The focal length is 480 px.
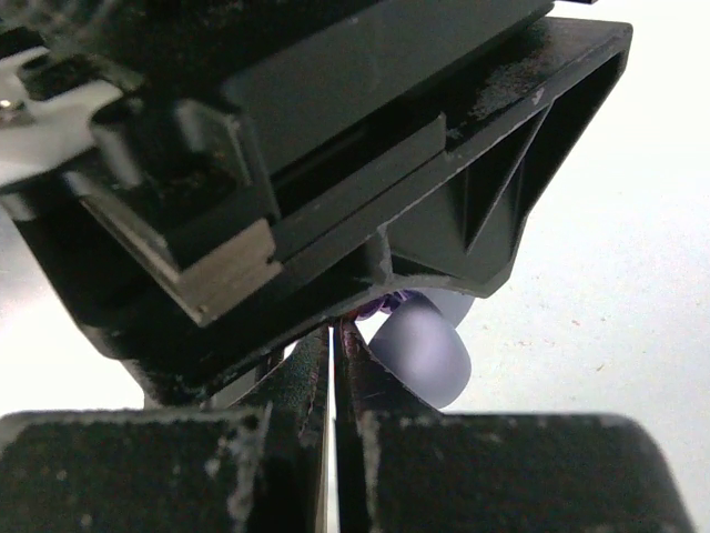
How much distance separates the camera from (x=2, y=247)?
1.548 ft

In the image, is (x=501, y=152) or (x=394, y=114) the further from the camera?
(x=501, y=152)

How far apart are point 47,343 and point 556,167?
1.751ft

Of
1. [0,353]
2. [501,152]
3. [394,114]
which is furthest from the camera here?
[0,353]

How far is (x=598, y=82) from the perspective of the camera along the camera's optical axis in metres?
0.09

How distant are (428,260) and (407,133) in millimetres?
52

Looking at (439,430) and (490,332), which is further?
(490,332)

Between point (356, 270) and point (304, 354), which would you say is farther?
point (304, 354)

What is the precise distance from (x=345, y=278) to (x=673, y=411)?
0.37 metres

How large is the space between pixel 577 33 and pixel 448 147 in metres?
0.04

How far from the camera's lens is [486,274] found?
133 mm

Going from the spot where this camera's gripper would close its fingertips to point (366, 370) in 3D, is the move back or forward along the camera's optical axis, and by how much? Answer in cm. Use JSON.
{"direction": "back", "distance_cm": 5.3}

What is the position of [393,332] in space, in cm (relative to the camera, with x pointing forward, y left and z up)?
(12.4, -1.0, -1.7)

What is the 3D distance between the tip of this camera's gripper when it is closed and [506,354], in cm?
25.2

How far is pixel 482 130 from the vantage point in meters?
0.07

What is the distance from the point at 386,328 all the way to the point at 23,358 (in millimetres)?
529

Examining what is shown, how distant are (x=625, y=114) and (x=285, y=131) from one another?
334 millimetres

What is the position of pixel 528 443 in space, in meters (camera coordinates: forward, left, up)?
(0.033, -0.012, -0.012)

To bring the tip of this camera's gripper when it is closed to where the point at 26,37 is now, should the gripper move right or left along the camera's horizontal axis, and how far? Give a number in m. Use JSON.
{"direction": "left", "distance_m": 0.032}

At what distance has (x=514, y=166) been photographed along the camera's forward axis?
9.9 cm

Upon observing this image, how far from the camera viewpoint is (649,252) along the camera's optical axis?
32.5 cm

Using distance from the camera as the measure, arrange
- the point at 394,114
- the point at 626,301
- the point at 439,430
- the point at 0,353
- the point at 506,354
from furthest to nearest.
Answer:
the point at 0,353 > the point at 506,354 > the point at 626,301 > the point at 394,114 > the point at 439,430

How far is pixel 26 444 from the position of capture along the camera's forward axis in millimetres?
32

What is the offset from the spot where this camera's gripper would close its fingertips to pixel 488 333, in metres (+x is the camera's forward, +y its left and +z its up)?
(0.216, -0.108, -0.033)

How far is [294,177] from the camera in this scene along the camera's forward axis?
54mm

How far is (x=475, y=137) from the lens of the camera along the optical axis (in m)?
0.07

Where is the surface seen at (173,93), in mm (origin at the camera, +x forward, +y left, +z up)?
(37, 14, 14)
